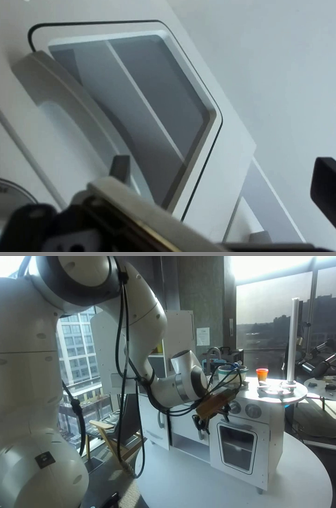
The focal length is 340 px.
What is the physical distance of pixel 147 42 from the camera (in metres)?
0.36

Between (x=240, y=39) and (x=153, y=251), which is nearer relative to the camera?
(x=153, y=251)

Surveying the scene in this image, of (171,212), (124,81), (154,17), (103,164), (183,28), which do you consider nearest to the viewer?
(103,164)

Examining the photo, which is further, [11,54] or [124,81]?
[124,81]

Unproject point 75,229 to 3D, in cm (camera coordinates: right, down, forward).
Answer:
(-2.9, 3.2, 10.6)

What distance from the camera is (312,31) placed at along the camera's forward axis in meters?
0.43

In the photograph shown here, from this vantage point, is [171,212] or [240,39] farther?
[240,39]

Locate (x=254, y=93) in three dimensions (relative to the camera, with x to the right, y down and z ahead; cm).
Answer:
(12.2, -4.6, 48.5)

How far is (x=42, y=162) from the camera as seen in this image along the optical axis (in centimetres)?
17.9

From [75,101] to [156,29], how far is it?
0.698 feet

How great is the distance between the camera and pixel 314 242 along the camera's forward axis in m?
0.54

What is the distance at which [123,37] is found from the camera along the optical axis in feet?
1.05

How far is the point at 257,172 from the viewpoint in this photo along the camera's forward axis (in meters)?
0.45

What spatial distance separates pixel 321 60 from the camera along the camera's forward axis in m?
0.44

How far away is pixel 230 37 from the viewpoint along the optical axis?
0.47 meters

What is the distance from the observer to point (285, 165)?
508 mm

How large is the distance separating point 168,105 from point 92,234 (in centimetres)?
24.0

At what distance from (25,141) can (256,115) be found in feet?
1.24

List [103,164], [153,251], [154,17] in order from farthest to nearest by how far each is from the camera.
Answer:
[154,17] > [103,164] > [153,251]

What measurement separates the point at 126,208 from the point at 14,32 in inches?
6.02

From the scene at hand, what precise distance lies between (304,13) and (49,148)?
368mm

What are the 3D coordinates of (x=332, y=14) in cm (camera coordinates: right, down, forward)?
(19.8, -13.5, 41.4)

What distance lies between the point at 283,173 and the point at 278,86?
13.3cm
